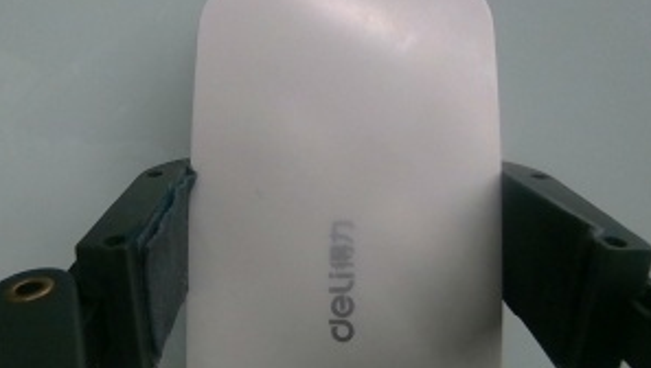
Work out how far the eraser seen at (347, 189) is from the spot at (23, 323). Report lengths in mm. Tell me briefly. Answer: From the eraser seen at (347, 189) to the spot at (23, 323) it is 60 millimetres.
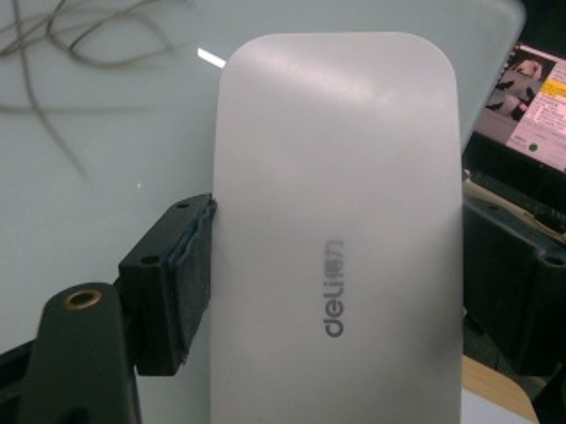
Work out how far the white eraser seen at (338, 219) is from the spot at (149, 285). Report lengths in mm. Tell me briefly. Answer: From the white eraser seen at (338, 219) to the spot at (149, 285) it is 47 millimetres.
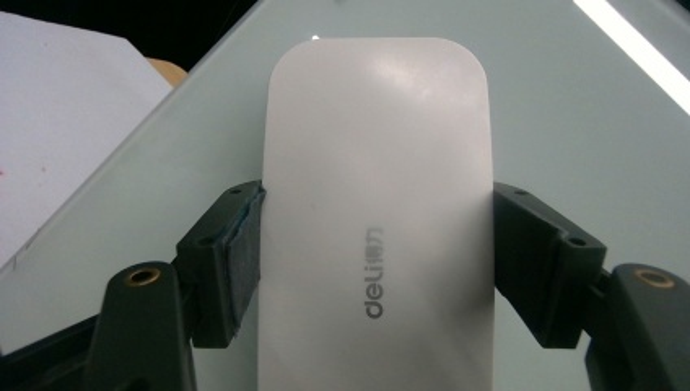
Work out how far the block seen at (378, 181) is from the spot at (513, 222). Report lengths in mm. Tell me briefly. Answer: From the block seen at (378, 181) to the spot at (513, 222) it is 35 millimetres.
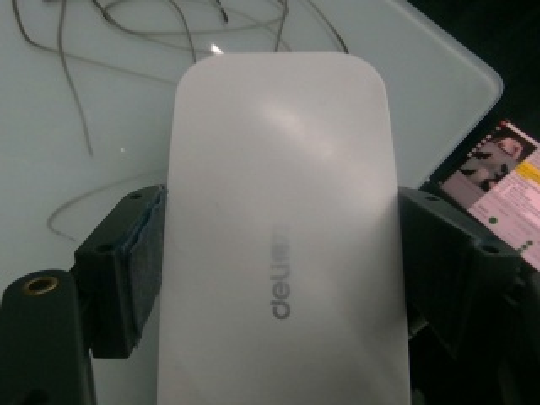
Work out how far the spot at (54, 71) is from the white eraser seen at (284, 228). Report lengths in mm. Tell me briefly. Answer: From the spot at (54, 71) to the white eraser seen at (284, 228) it is 111 millimetres.
